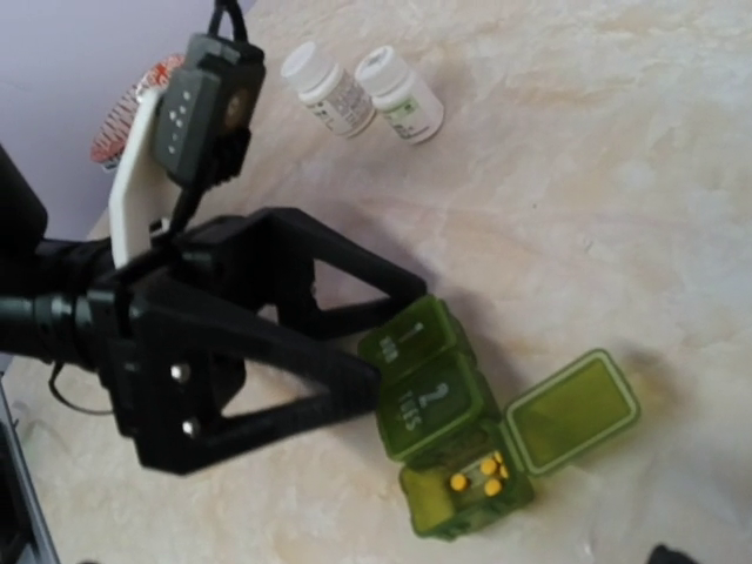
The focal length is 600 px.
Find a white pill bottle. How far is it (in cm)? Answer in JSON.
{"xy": [403, 99], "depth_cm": 30.7}
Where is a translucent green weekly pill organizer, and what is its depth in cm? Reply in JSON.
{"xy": [468, 452], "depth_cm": 20.3}
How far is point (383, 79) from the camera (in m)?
0.300
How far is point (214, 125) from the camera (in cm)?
20.5
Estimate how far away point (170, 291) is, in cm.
18.6
